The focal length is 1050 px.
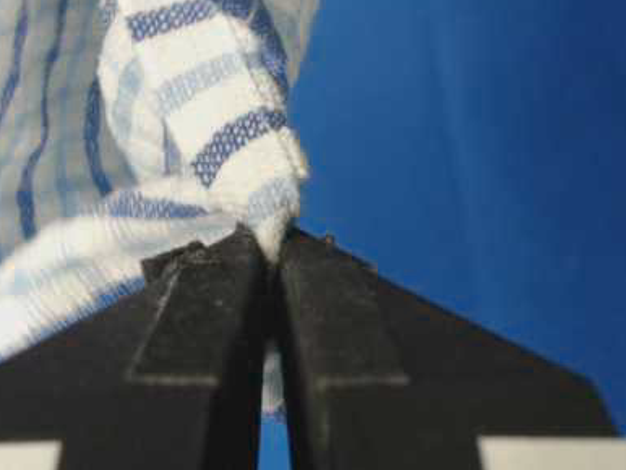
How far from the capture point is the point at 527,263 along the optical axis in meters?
0.41

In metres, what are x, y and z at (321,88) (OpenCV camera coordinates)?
(0.004, -0.058, 0.415)

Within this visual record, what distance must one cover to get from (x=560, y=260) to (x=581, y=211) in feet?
0.07

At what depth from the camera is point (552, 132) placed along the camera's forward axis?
0.42m

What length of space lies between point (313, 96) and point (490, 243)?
0.09 meters

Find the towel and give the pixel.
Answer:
(112, 93)

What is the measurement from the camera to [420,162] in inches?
16.35

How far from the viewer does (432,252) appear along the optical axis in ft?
1.35

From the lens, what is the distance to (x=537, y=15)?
43.5 cm

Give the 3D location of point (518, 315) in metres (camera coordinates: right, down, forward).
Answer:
(0.078, 0.031, 0.406)

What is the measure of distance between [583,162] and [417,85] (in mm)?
73

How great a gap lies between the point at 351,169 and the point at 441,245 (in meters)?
0.05

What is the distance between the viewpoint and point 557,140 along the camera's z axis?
1.392ft

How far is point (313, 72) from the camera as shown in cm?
41.6

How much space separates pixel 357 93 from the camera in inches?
16.43
